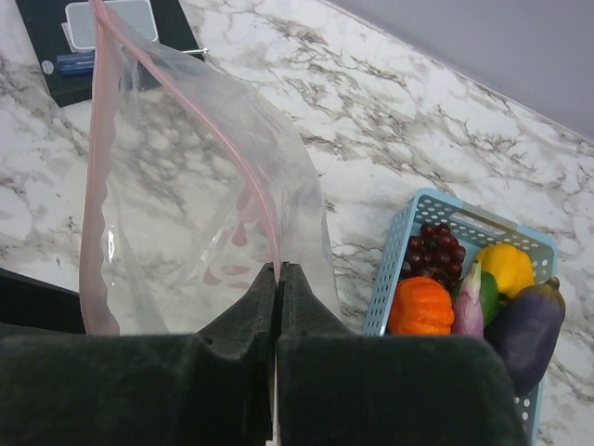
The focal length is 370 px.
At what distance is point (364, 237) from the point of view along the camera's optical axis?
0.515m

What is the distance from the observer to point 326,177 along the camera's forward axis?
0.525 m

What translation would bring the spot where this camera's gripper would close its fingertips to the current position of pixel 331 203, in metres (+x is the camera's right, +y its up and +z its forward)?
(0.051, 0.050, 0.369)

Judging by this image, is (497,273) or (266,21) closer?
(497,273)

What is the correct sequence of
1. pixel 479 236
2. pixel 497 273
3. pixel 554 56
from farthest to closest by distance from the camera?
pixel 554 56, pixel 479 236, pixel 497 273

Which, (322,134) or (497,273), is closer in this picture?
(497,273)

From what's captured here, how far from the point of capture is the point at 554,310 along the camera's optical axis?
406mm

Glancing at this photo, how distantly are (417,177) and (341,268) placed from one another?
0.622 feet

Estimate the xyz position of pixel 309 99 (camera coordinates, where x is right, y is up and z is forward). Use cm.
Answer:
(1.5, 19.1, 55.1)

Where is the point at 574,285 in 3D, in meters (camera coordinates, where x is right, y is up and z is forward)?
(0.430, -0.094, 0.564)

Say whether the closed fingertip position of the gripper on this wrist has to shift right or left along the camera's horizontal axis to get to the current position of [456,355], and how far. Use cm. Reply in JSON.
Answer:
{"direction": "right", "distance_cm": 2.0}

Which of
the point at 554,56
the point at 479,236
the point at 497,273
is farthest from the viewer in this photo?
the point at 554,56

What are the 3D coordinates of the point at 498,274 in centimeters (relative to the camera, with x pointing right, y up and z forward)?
(25.5, -6.3, 46.2)

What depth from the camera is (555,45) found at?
530mm

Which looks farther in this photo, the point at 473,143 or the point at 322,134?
the point at 473,143

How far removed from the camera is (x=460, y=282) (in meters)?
0.434

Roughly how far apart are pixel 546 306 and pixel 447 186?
0.222m

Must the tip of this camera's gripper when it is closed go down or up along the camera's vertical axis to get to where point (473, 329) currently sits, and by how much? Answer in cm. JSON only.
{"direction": "down", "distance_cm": 9.3}

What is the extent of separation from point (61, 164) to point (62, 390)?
522mm

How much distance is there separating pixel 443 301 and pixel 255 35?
469 millimetres

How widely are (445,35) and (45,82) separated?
59.5 centimetres

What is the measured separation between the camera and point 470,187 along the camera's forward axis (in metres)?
0.570

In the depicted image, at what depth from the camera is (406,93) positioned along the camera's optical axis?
0.589 m

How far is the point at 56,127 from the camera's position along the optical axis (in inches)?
18.45

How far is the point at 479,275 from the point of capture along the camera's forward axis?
407 millimetres

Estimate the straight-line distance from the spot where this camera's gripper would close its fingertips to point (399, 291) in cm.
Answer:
29.6

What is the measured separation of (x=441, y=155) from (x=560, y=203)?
223mm
